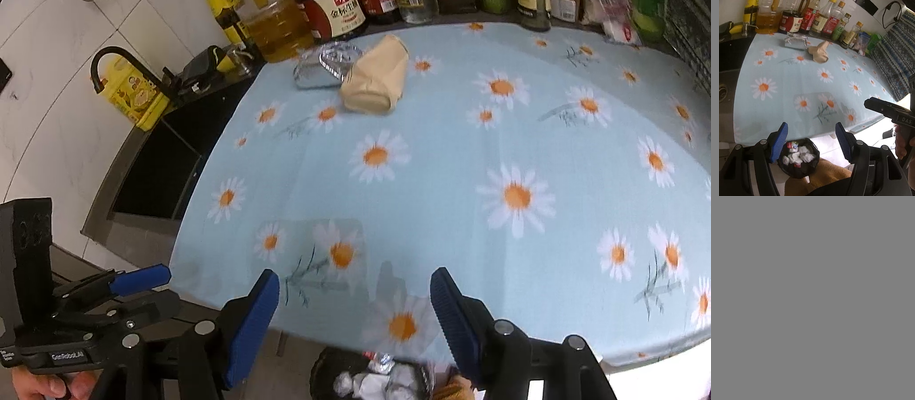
**Question:** Say the depth of the black bin at pixel <811, 166>. Answer in cm. Return JSON.
**Answer:** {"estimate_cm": 44.7}

**Question:** Where along the depth axis is the daisy-print tablecloth at pixel <797, 84>, counting from the camera? Answer in cm. Return JSON.
**Answer:** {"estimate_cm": 23.3}

**Question:** Estimate how far from the lens the crumpled brown paper bag at pixel <819, 52> is. Answer in cm. Return JSON.
**Answer:** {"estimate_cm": 26.7}

**Question:** What's the depth to the spot at pixel <882, 79>? Answer in cm. Return JSON.
**Answer:** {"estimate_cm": 54.6}

**Question:** Distance of the daisy-print tablecloth at pixel <797, 84> relative to the crumpled brown paper bag at pixel <819, 52>? Answer in cm. Return JSON.
**Answer:** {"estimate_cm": 12.7}

